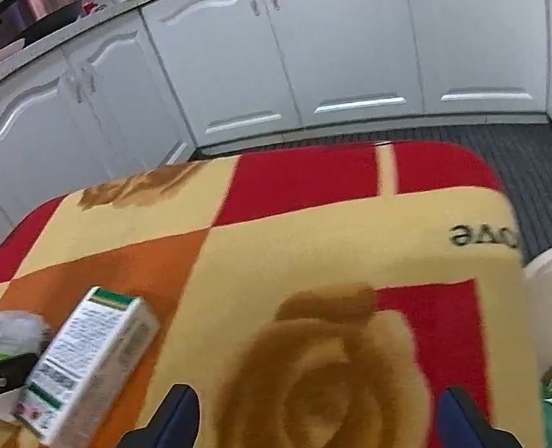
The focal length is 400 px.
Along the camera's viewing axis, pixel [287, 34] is 126.9 cm out.
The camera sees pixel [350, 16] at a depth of 117.8 cm.
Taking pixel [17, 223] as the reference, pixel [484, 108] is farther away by 44.8 cm.
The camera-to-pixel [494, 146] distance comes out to 117.0 cm.
